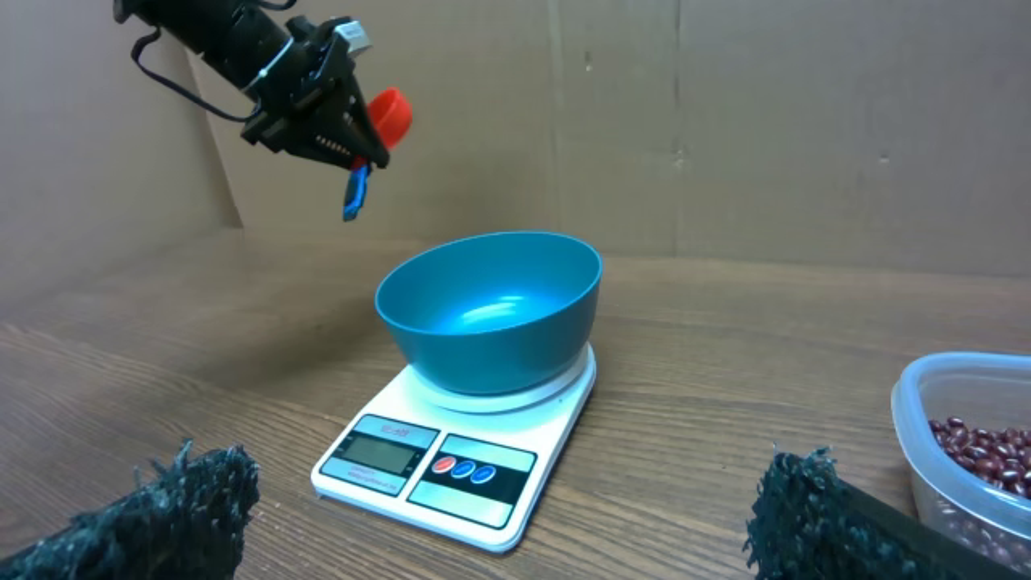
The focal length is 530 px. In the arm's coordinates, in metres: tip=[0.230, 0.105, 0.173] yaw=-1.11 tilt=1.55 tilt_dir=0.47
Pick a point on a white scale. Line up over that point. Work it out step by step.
White scale: at (442, 456)
Going straight down, the gripper lands: below the image
Offset right in the image ≈ -0.069 m
Offset up in the image ≈ 0.188 m
Image right, in the arm's axes = (cos(yaw), sin(yaw)) = (cos(-1.11), sin(-1.11)) = (0.445, -0.896)
Image up, in the arm's axes = (-sin(yaw), cos(yaw)) = (0.896, 0.445)
Move = offset right × image right + offset up × image up = -0.069 × (0.445, -0.896) + 0.188 × (0.896, 0.445) = (0.138, 0.145) m
New position = tip + move = (0.230, 0.105) + (0.138, 0.145) = (0.368, 0.250) m
Distance to move = √(0.138² + 0.145²) = 0.200 m
Lined up before the move (within 0.02 m)? 0.200 ≥ 0.02, so no
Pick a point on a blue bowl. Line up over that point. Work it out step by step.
Blue bowl: at (488, 300)
Going straight down, the gripper lands: below the image
Offset right in the image ≈ -0.040 m
Offset up in the image ≈ 0.345 m
Image right, in the arm's axes = (cos(yaw), sin(yaw)) = (cos(-1.11), sin(-1.11)) = (0.445, -0.896)
Image up, in the arm's axes = (-sin(yaw), cos(yaw)) = (0.896, 0.445)
Move = offset right × image right + offset up × image up = -0.040 × (0.445, -0.896) + 0.345 × (0.896, 0.445) = (0.291, 0.189) m
New position = tip + move = (0.230, 0.105) + (0.291, 0.189) = (0.521, 0.294) m
Distance to move = √(0.291² + 0.189²) = 0.347 m
Lined up before the move (within 0.02 m)? 0.347 ≥ 0.02, so no
